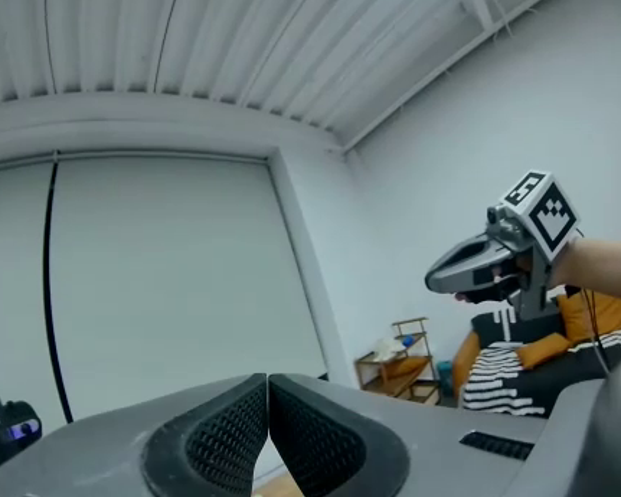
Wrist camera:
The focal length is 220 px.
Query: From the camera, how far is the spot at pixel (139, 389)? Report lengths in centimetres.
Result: 79.2 centimetres
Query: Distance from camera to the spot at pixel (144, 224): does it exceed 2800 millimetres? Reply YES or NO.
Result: NO
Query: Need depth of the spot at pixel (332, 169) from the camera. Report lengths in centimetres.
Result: 229.6 centimetres
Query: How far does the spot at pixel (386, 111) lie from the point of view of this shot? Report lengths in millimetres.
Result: 2035 millimetres
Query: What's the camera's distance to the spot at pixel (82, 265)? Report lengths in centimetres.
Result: 80.9 centimetres
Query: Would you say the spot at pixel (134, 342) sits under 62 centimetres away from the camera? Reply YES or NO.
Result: NO
